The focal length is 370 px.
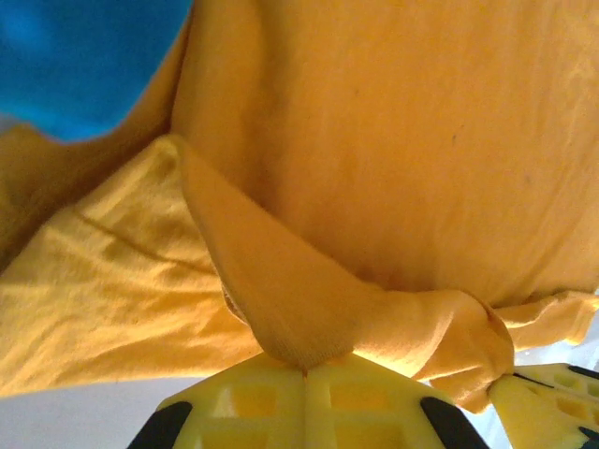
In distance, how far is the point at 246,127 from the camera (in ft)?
0.463

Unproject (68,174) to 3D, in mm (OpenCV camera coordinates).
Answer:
(-72, -15, 113)

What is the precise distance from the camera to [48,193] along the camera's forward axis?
11.2 cm

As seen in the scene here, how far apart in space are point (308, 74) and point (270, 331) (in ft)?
0.355

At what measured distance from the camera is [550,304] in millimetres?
393

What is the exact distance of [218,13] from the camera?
0.118m

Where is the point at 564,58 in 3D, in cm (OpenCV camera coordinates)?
(18.1, -11.3, 24.9)

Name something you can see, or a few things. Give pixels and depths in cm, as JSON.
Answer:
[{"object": "orange shirt", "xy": [393, 140], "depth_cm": 19.0}, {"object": "blue t-shirt", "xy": [84, 56], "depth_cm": 9.3}]

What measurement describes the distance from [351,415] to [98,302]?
0.327ft

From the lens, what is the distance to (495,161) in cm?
24.9

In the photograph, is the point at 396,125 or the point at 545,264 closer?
the point at 396,125

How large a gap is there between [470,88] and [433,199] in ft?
0.219

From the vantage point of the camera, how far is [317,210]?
0.176 meters

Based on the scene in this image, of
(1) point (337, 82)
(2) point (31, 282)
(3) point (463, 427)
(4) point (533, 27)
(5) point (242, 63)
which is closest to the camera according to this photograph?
(3) point (463, 427)

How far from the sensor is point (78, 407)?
15.1cm

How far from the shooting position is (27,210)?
0.110m

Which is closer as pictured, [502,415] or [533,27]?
[502,415]

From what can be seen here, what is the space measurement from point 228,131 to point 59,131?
54 millimetres
